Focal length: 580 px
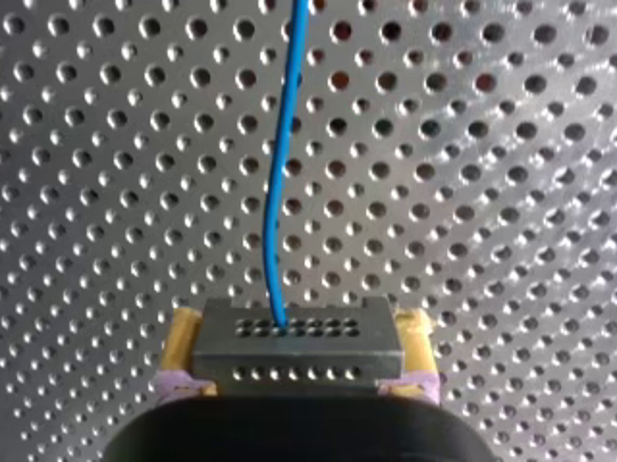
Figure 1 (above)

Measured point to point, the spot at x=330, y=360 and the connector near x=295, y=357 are 0.7cm apart.
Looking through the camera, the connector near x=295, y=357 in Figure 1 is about 11.2cm away.
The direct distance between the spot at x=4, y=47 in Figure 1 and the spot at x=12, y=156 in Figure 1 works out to 5.1cm.
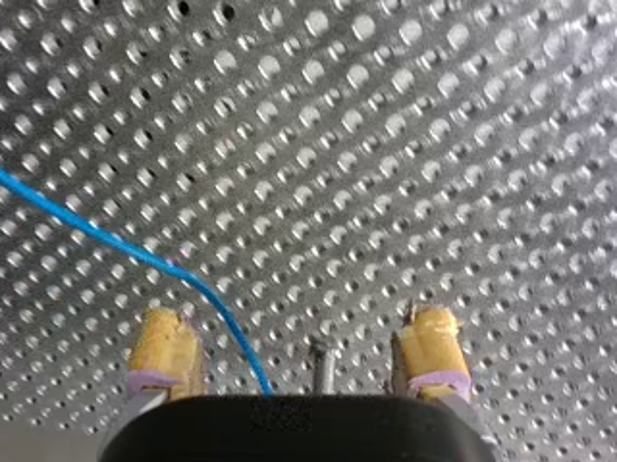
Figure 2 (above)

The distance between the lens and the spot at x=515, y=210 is 28.4cm.
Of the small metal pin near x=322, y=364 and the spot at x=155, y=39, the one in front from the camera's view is the spot at x=155, y=39.
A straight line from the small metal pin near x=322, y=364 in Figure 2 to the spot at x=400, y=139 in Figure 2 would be 13.4cm long.
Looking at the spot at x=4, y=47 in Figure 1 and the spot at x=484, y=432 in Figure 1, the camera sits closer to the spot at x=4, y=47 in Figure 1.
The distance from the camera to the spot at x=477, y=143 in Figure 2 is 27.0cm.
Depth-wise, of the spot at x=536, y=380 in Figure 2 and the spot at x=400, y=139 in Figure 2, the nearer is the spot at x=400, y=139 in Figure 2.
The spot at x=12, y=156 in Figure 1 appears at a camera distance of 27.6cm.
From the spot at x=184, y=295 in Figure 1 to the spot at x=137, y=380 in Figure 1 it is 6.9cm.
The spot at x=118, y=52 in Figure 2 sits 26.4cm from the camera.
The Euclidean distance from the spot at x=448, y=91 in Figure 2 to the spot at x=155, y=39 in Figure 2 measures 13.2cm.
